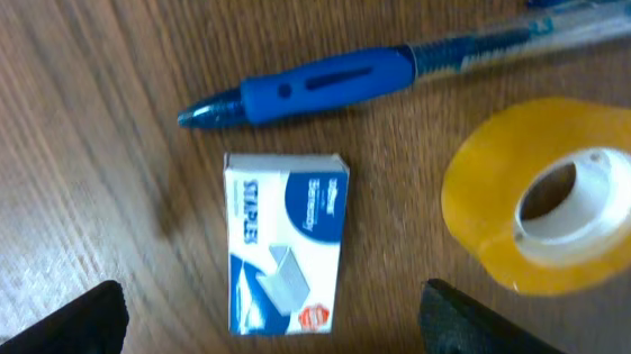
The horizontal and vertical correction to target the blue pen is 7.6 cm right and 6.7 cm up.
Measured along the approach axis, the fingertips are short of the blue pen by 2.6 cm.
